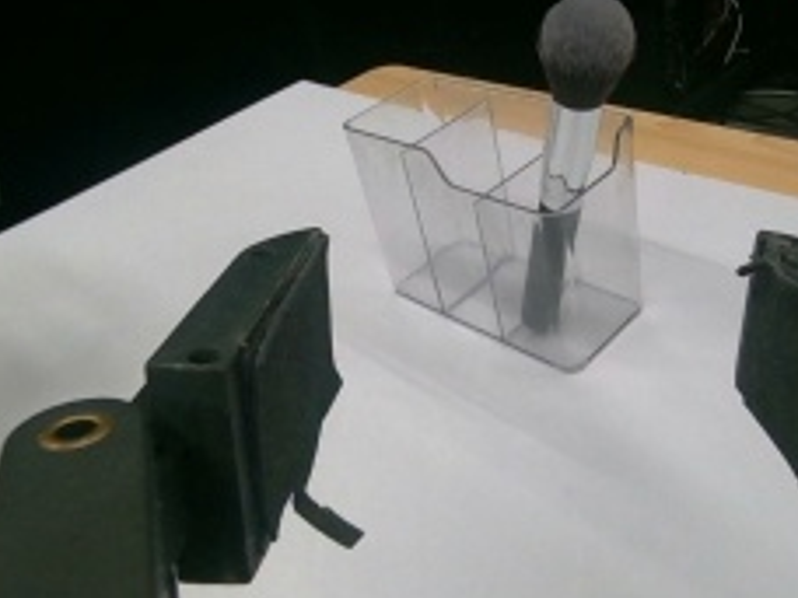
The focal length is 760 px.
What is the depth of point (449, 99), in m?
0.38
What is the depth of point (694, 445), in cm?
30.0
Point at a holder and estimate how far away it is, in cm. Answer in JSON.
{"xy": [523, 271], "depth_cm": 32.3}
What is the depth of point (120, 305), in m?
0.45
